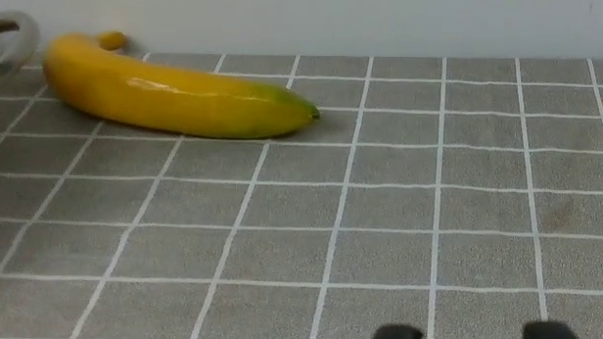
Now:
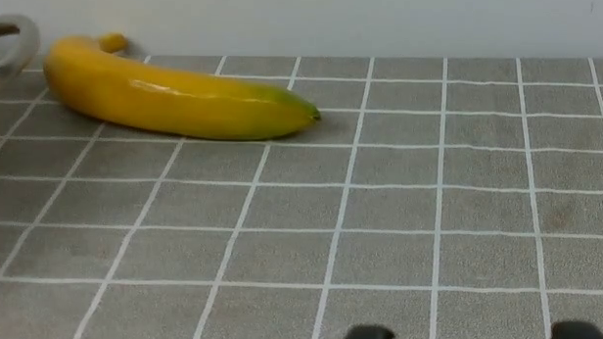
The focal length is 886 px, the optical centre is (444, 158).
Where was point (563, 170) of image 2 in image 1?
[561, 171]
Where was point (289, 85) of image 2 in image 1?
[288, 84]
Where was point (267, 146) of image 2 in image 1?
[266, 145]
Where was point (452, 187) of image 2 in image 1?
[451, 187]
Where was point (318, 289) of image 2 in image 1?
[316, 288]
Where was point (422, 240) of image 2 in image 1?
[420, 239]
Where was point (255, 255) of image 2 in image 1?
[253, 253]
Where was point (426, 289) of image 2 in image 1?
[424, 288]
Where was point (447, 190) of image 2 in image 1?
[446, 190]
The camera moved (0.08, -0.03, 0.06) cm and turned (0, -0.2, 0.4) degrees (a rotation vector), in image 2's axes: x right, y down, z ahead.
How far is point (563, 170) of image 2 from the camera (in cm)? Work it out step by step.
Match in image 1: (561, 171)
Lens distortion: small
Corrected for the turn = (561, 171) rotated by (0, 0.2, -0.4) degrees = (564, 170)
Shift in x = 564 - 563 = 1 px, too small to triangulate
Estimated depth ≈ 47.6 cm
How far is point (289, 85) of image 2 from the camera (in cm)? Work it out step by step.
Match in image 1: (288, 84)
Lens distortion: small
Corrected for the turn = (288, 84) rotated by (0, 0.2, -0.4) degrees = (291, 85)
Shift in x = 291 - 289 = 2 px, too small to triangulate
Estimated depth ≈ 56.0 cm
